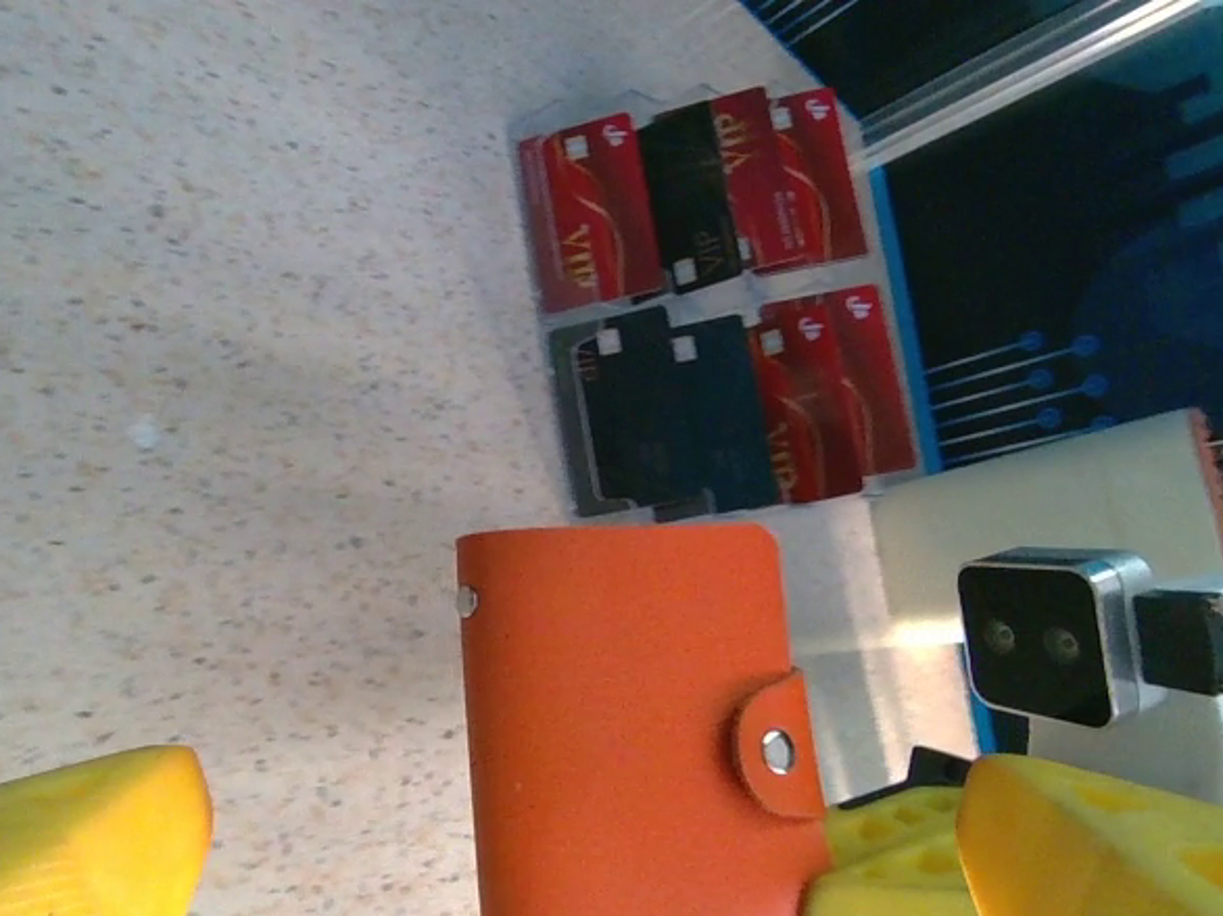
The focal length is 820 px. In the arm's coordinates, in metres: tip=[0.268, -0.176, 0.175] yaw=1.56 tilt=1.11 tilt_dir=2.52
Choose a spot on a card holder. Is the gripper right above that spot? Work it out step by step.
Card holder: at (650, 802)
Where the gripper would land: (79, 793)
Error right in the picture ≈ 0.065 m
Error up in the picture ≈ -0.001 m
Picture right, in the arm's axes = (cos(yaw), sin(yaw)) = (cos(1.56), sin(1.56)) = (0.011, 1.000)
Picture up, in the arm's axes = (-sin(yaw), cos(yaw)) = (-1.000, 0.011)
Move = error right × picture right + error up × picture up = 0.065 × (0.011, 1.000) + (-0.001) × (-1.000, 0.011) = (0.002, 0.065) m
New position = tip + move = (0.268, -0.176) + (0.002, 0.065) = (0.270, -0.111) m
Length of the move = √(0.002² + 0.065²) = 0.065 m
Lined up (within 0.02 m)? 0.065 ≥ 0.02, so no
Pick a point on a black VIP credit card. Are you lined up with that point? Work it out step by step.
Black VIP credit card: at (679, 145)
Where the gripper would land: (79, 793)
Error right in the picture ≈ 0.175 m
Error up in the picture ≈ 0.283 m
Picture right, in the arm's axes = (cos(yaw), sin(yaw)) = (cos(1.56), sin(1.56)) = (0.011, 1.000)
Picture up, in the arm's axes = (-sin(yaw), cos(yaw)) = (-1.000, 0.011)
Move = error right × picture right + error up × picture up = 0.175 × (0.011, 1.000) + 0.283 × (-1.000, 0.011) = (-0.281, 0.178) m
New position = tip + move = (0.268, -0.176) + (-0.281, 0.178) = (-0.013, 0.002) m
Length of the move = √((-0.281)² + 0.178²) = 0.333 m
Lined up (within 0.02 m)? 0.333 ≥ 0.02, so no
